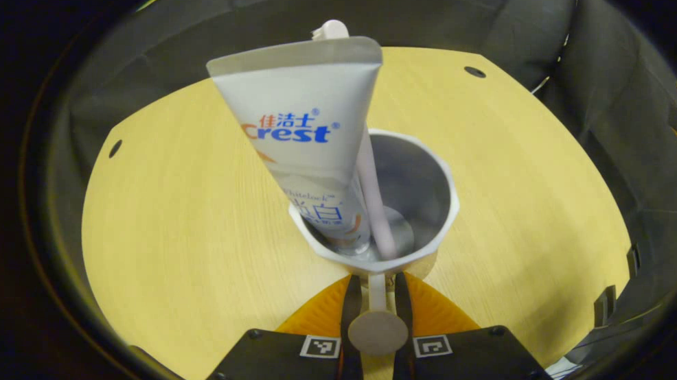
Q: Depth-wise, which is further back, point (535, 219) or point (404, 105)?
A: point (404, 105)
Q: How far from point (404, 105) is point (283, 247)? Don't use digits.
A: two hundred ninety-three millimetres
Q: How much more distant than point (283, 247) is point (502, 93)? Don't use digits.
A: one hundred thirty-three millimetres
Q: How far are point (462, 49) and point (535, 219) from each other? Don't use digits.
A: five hundred eighty-three millimetres
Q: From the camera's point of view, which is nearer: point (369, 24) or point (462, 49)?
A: point (369, 24)
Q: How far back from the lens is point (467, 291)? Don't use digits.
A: one hundred seventy-nine millimetres
